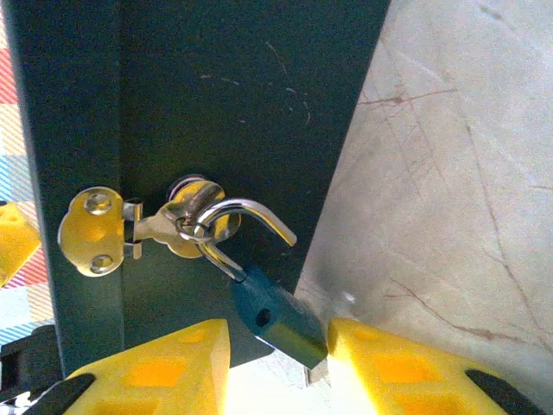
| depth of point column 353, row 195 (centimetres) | 9.5 |
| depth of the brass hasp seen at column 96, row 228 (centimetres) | 6.9 |
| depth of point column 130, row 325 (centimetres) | 9.1 |
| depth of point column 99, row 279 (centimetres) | 7.8 |
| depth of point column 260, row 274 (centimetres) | 9.3 |
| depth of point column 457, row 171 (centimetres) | 6.9 |
